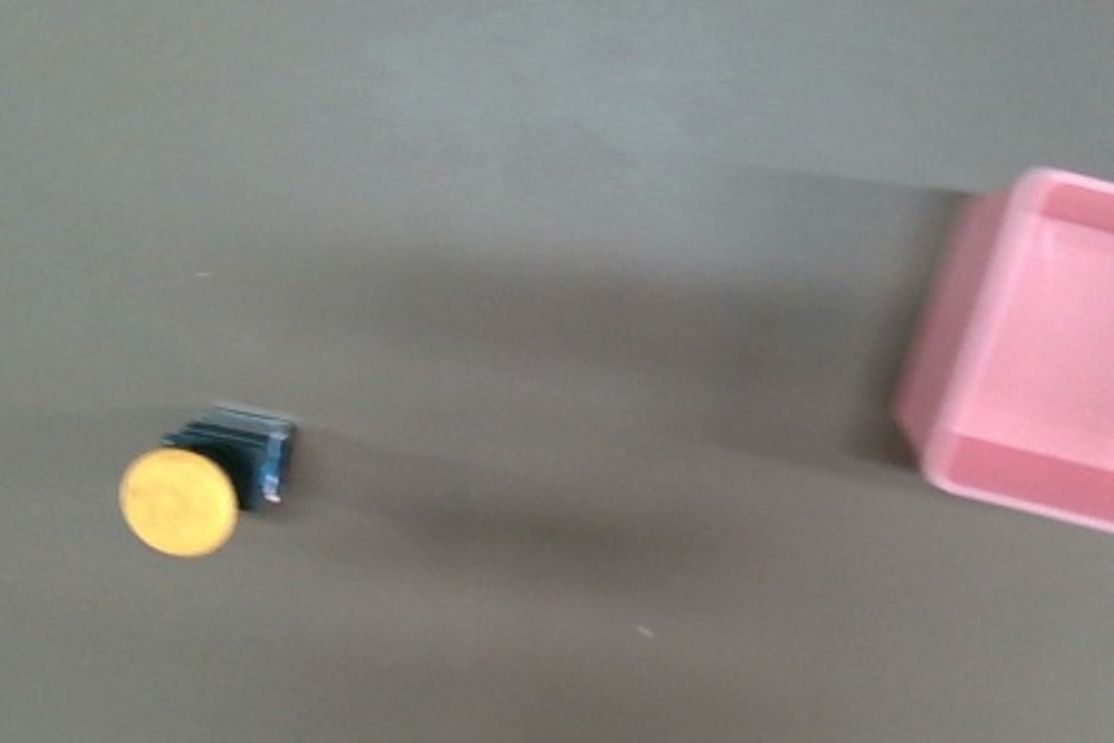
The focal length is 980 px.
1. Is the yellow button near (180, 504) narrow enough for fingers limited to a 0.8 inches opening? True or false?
False.
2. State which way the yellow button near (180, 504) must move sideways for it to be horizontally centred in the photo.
right
